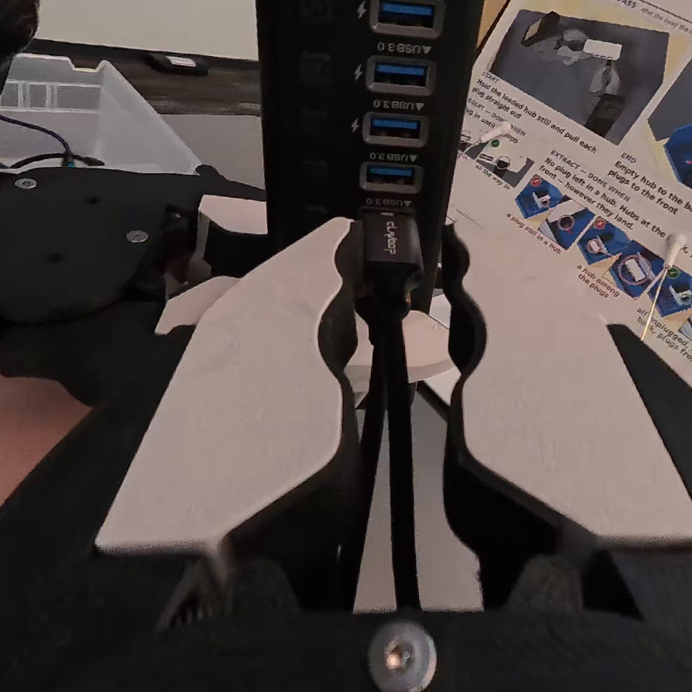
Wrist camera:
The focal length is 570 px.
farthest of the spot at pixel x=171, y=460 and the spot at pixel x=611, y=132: the spot at pixel x=611, y=132
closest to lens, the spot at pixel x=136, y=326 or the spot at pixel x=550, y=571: the spot at pixel x=550, y=571
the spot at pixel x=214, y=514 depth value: 7 centimetres
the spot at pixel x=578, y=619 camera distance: 6 centimetres
